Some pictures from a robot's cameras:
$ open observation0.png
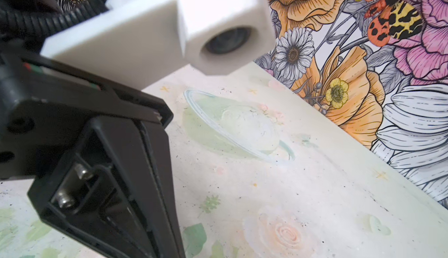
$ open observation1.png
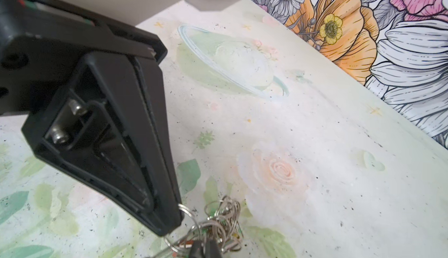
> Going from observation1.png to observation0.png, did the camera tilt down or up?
up
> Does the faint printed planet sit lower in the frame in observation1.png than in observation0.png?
no
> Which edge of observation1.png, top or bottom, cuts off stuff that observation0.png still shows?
top
